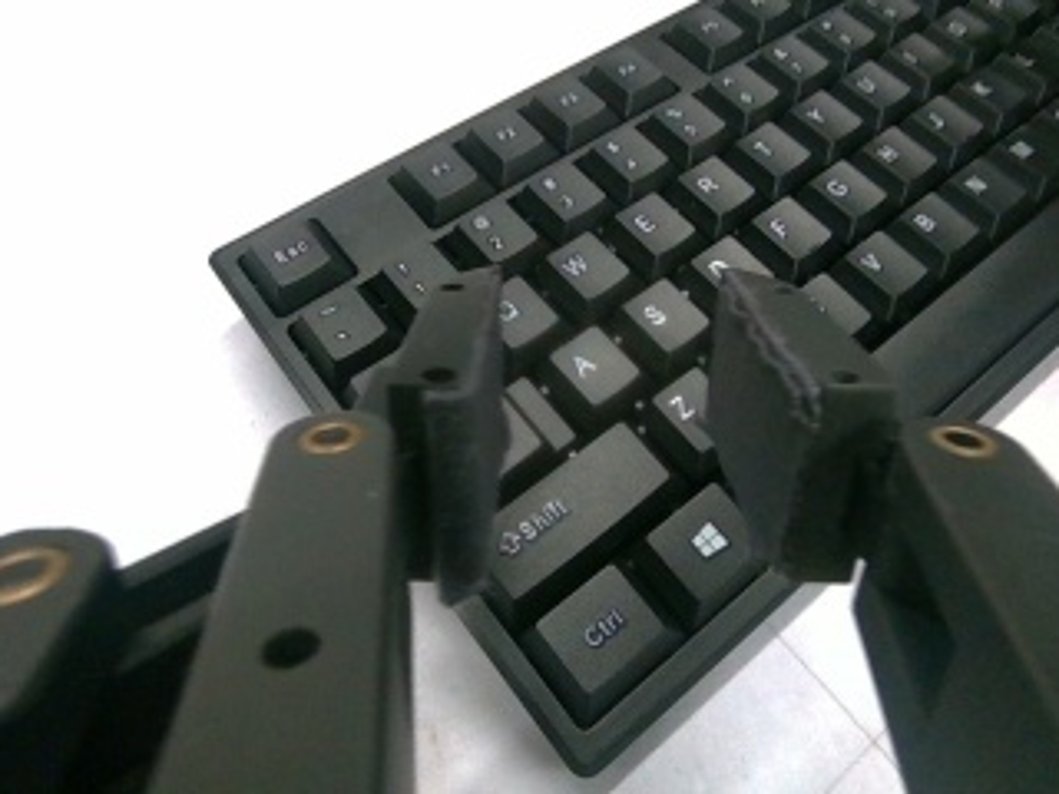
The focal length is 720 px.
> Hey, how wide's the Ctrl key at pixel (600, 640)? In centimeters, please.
Around 2.0 cm.
